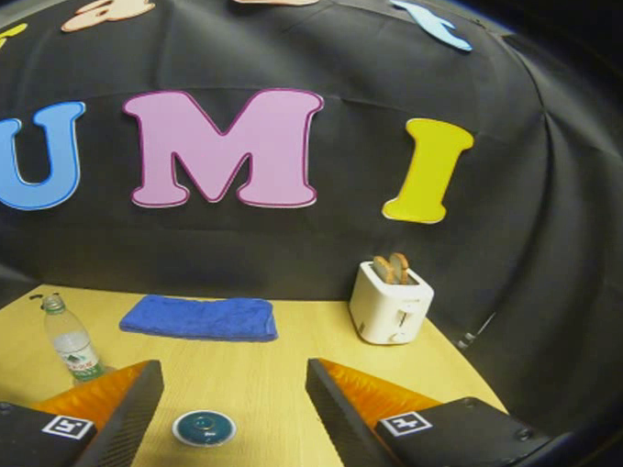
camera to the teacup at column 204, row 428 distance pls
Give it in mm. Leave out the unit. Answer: 280
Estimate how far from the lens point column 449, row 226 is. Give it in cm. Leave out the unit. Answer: 69.4
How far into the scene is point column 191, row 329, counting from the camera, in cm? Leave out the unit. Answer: 54.4
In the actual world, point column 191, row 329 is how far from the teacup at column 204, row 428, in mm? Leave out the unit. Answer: 303
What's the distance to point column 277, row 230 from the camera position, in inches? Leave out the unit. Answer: 24.1
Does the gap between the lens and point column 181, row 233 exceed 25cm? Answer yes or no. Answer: Yes.
